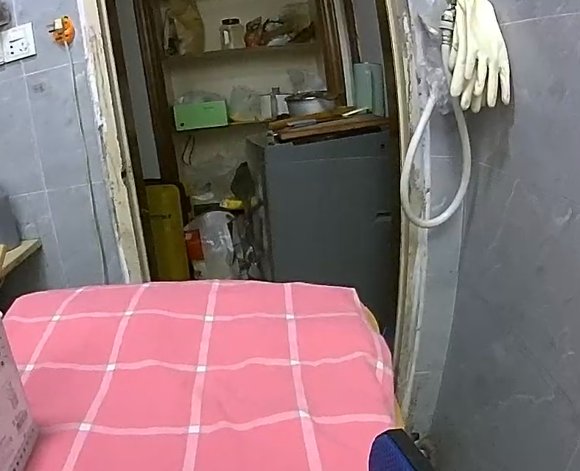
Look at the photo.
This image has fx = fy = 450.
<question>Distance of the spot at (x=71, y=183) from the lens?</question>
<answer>approximately 0.998 meters</answer>
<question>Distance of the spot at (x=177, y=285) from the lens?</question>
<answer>approximately 0.660 meters</answer>
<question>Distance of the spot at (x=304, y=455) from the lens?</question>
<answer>approximately 0.353 meters</answer>
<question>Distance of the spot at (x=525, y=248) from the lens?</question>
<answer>approximately 0.795 meters</answer>
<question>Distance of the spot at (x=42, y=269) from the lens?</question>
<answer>approximately 1.043 meters</answer>
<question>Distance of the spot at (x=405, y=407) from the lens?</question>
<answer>approximately 1.270 meters</answer>
